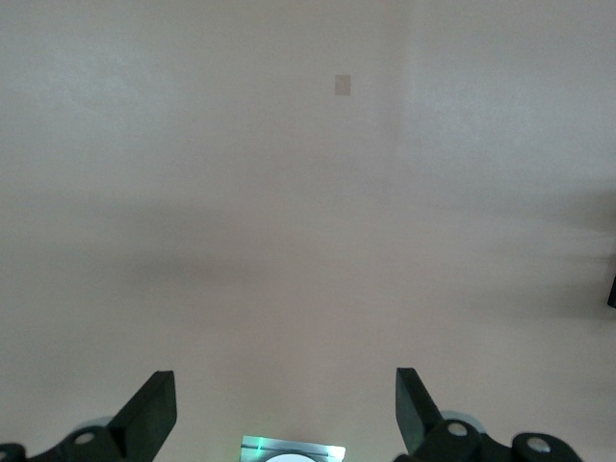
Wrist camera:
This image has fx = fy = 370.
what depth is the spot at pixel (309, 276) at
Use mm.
About 635 mm.
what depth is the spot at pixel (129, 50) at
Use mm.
About 562 mm.
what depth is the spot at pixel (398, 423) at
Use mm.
About 143 mm.
